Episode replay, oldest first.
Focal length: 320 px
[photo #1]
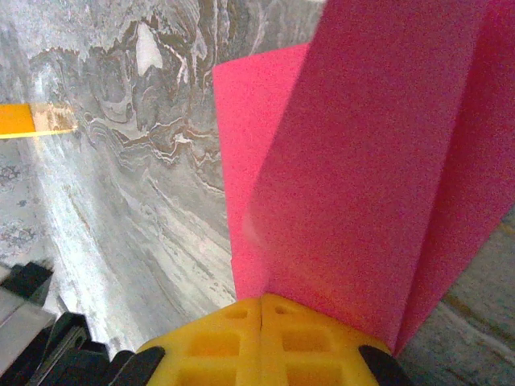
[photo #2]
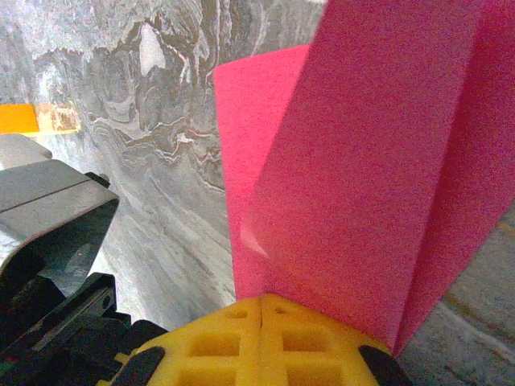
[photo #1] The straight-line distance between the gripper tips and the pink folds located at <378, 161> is 5.9 centimetres.
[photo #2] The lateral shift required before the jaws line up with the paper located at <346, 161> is 1.5 centimetres right.
